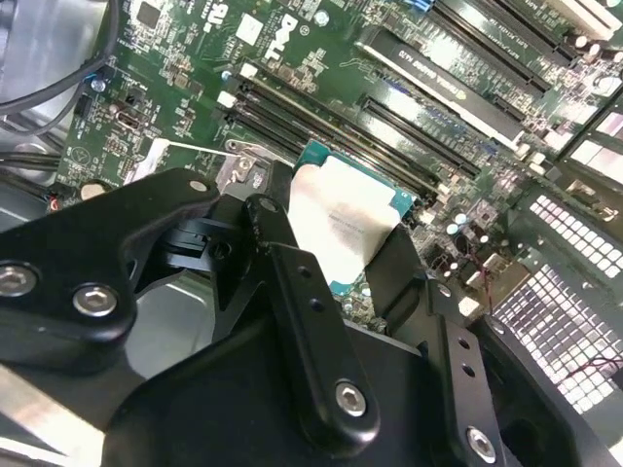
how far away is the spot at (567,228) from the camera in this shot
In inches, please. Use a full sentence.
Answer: The depth of the spot at (567,228) is 8.8 inches.
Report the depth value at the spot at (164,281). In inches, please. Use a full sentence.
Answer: From where the picture was taken, the spot at (164,281) is about 4.0 inches away.
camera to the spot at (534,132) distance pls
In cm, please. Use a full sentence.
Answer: Seen from the camera, the spot at (534,132) lies at a depth of 24.8 centimetres.
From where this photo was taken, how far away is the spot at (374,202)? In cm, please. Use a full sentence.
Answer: Relative to the camera, the spot at (374,202) sits at a depth of 14.2 centimetres.
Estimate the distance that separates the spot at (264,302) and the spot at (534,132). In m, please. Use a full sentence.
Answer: The real-world distance between the spot at (264,302) and the spot at (534,132) is approximately 0.238 metres.
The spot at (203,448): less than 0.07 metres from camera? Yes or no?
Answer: yes
